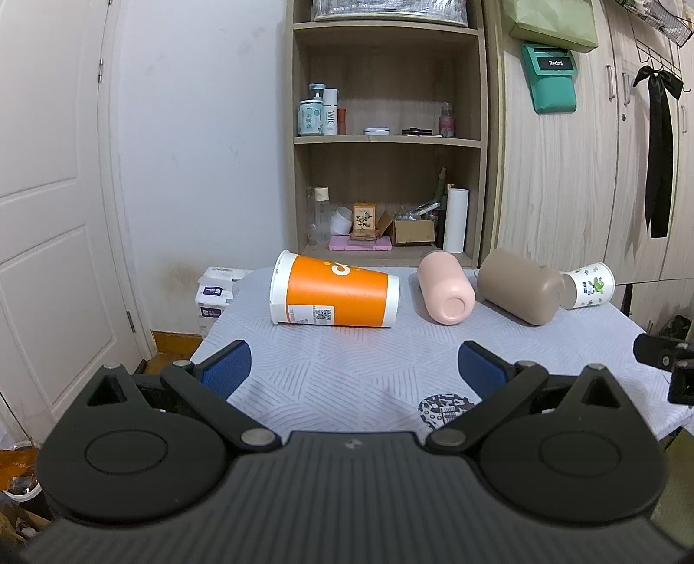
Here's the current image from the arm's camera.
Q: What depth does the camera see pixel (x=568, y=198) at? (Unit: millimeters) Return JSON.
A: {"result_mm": 686}
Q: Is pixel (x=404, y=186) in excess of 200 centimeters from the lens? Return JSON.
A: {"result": false}
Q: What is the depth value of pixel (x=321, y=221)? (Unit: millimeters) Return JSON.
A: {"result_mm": 958}
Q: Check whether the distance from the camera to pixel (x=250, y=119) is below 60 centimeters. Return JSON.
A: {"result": false}
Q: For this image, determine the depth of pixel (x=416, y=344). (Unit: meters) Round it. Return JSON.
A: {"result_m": 0.34}
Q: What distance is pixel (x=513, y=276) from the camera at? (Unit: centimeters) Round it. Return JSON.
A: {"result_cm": 37}
